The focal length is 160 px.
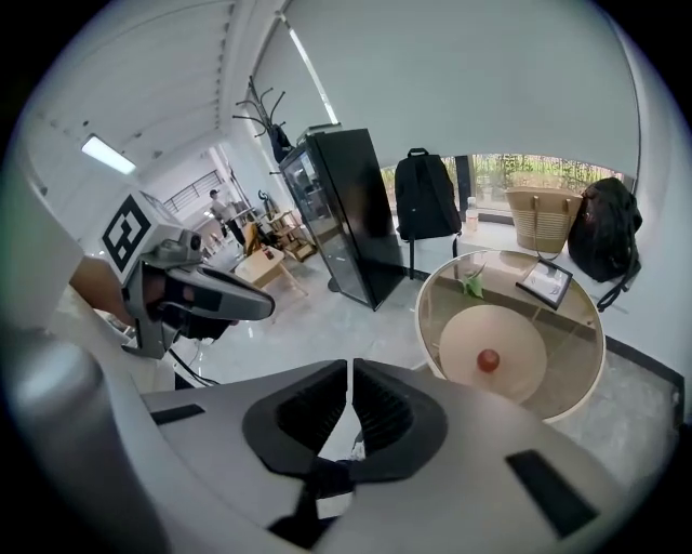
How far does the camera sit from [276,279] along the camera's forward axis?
7.649ft

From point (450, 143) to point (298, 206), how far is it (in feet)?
3.257

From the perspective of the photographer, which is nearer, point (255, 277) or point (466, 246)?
point (466, 246)

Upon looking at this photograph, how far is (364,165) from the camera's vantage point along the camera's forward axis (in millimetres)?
804

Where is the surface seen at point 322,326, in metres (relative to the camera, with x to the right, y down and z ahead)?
(-0.205, 0.380, 1.273)

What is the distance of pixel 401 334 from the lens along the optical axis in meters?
0.966

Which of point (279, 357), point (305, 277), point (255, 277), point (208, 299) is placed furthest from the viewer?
point (305, 277)

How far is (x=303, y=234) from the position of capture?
2.503m

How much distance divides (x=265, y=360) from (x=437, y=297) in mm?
1333

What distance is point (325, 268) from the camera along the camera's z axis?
6.566 ft

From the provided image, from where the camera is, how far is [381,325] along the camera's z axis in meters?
1.084

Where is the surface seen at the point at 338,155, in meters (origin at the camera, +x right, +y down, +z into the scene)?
(-0.046, -0.601, 0.690)

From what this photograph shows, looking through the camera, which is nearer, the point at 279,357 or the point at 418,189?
the point at 418,189

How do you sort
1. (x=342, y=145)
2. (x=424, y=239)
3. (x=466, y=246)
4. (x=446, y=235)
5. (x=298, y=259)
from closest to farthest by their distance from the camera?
(x=342, y=145)
(x=466, y=246)
(x=446, y=235)
(x=424, y=239)
(x=298, y=259)

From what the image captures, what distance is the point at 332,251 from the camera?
1084mm

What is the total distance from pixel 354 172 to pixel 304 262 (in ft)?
5.910

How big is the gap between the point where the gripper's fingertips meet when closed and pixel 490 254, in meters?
0.765

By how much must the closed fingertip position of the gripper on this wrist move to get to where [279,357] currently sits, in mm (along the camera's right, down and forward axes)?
(-536, 570, 1061)

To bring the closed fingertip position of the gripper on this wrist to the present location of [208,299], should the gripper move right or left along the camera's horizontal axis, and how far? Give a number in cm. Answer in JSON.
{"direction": "left", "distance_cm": 11.8}

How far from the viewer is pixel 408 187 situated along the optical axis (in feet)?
2.797

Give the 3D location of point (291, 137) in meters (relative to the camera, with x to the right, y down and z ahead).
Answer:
(-0.642, -1.584, 1.461)

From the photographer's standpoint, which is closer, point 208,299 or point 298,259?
point 208,299

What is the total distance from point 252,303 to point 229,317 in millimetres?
26

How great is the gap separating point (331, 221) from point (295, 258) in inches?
69.20

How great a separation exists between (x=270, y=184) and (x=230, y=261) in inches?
85.74

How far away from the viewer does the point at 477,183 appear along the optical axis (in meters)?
0.807

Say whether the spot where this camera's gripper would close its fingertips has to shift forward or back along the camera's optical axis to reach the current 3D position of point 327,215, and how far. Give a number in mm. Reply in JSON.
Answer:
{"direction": "forward", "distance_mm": 747}
